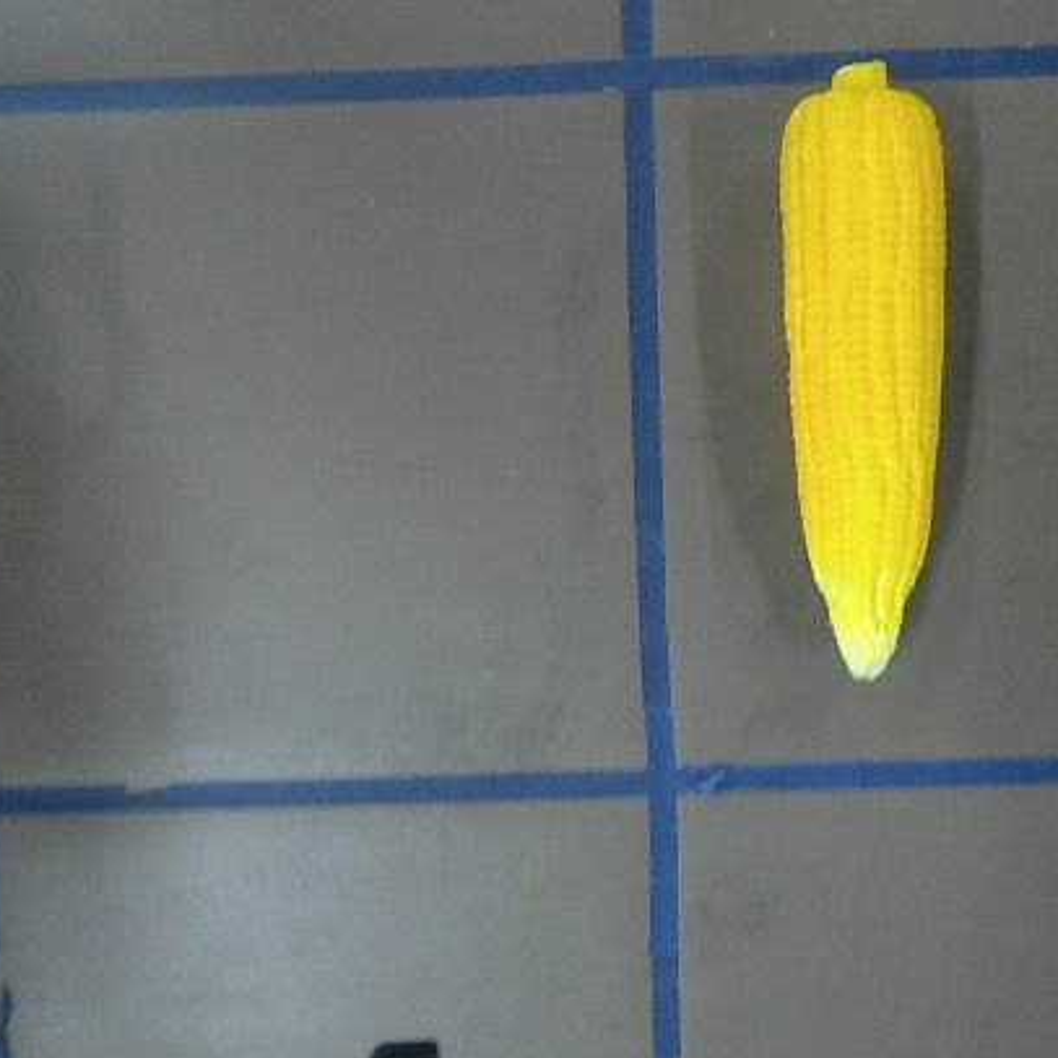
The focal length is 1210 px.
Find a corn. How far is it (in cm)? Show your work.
Location: (859, 141)
Opposite edges: (863, 63), (863, 679)
Apparent size = 679 - 63 = 616 px
Real size ~ 19.1 cm
Distance = focal length * real size / apparent size = 1210 * 19.1 / 616 = 37.5 cm
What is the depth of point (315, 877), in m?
0.43
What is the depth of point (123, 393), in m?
0.41
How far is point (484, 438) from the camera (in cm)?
41.1
